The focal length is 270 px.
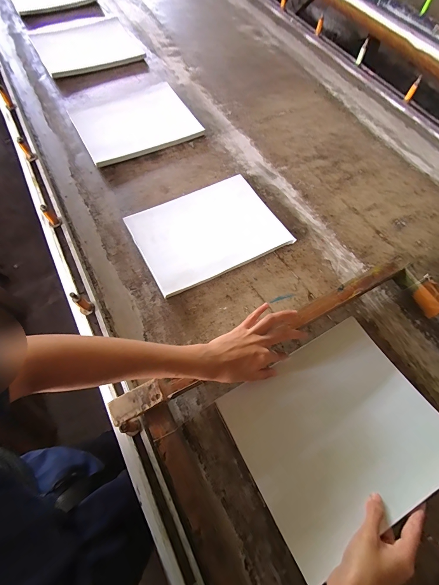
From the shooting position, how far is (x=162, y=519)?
0.326m

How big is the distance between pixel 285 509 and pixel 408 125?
2.993 ft

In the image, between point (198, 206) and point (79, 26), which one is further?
point (79, 26)

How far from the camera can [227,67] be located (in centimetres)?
81.3

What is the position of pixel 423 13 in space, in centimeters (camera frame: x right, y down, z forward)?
(69.1, -94.8, 92.5)

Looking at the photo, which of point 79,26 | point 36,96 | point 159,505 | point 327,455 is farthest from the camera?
point 79,26

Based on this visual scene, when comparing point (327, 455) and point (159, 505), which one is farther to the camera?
point (327, 455)

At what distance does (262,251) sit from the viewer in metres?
0.522

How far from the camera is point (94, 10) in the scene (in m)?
0.927

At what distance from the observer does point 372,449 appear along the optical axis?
1.224 ft

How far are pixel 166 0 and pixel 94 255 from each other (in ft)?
3.725

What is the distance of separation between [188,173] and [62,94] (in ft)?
1.467

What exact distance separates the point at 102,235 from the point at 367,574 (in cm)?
60.9

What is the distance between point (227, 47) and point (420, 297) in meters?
0.935

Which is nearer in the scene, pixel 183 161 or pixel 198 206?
pixel 198 206

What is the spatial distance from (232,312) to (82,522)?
1.139ft

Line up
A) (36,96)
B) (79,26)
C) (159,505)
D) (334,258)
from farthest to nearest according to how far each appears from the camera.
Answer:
(79,26)
(36,96)
(334,258)
(159,505)

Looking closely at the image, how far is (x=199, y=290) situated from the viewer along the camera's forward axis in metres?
0.489

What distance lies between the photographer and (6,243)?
148.9 cm

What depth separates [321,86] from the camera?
0.789m

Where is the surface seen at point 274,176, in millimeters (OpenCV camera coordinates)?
(126, -266, 624)

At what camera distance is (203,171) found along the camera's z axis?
0.627 m

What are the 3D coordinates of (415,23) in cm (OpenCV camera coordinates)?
(68.0, -93.4, 94.9)
